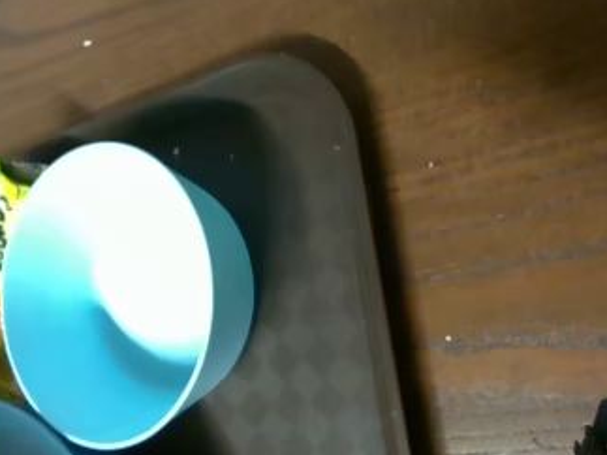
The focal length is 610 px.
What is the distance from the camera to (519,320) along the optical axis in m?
0.207

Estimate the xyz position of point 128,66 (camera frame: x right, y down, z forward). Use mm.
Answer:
(-89, -82, 307)

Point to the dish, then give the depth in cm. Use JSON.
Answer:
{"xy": [130, 305], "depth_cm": 28.6}

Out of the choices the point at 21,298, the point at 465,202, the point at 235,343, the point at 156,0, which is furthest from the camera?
the point at 156,0

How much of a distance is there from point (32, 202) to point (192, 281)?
77mm

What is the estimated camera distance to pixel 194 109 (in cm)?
27.7

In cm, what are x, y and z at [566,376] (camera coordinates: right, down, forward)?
(8.4, 4.8, 19.9)

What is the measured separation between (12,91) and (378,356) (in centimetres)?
27.0

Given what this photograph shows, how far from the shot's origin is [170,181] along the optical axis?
0.763ft

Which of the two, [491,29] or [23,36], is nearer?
[491,29]

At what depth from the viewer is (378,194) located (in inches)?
9.27

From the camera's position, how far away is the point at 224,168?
0.268 meters

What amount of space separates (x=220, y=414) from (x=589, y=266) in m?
0.157

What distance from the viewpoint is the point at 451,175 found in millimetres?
222

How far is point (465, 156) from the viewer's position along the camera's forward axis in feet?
0.723

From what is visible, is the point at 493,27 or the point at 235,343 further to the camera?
the point at 235,343

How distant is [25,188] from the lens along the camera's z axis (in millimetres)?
274
